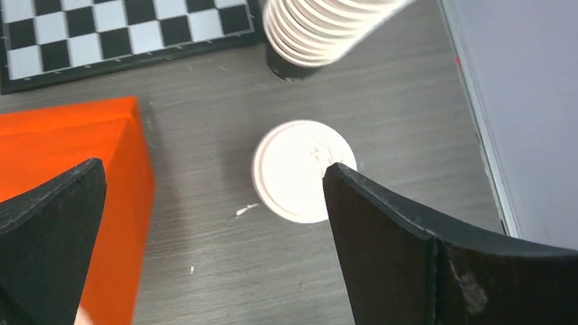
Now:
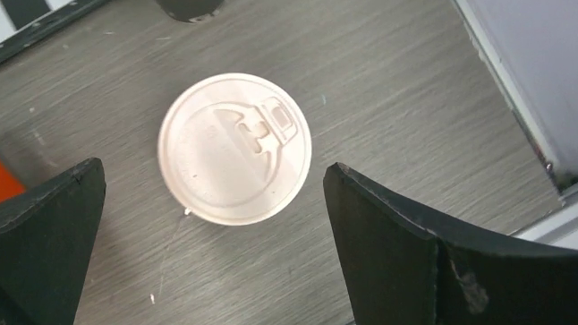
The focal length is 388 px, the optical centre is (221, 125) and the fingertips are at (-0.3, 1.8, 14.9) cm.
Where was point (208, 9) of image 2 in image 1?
[301, 75]
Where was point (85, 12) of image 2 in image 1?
[212, 49]
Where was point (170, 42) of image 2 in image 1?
[264, 89]
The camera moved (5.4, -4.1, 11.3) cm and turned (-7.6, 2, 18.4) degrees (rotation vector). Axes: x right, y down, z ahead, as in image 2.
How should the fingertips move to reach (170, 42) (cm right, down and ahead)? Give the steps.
In image 1: (264, 89)
Lens distortion: small
Without the rotation = (264, 89) rotated by (7.6, -2, -18.4) degrees = (229, 27)
Shift in x = 229 - 170 = 59 px
Pixels from centre = 229 - 221 = 8 px
Depth = (focal length × move right - pixels from centre × move ahead) / shift = (388 × 5.4 - 8 × 11.3) / 59 = (2095.2 - 90.4) / 59 = 2004.8 / 59 = 34.0 cm
Right of the camera = (x - centre x) × depth / focal length = (170 - 221) × 34.0 / 388 = -4.5 cm
Down from the camera = (y - centre y) × depth / focal length = (42 - 125) × 34.0 / 388 = -7.3 cm
From the fingertips = (right, down, depth) - fingertips = (-4.5, -7.3, 34.0) - (-0.3, 1.8, 14.9) = (-4.2, -9.1, 19.1) cm
Between the fingers? no
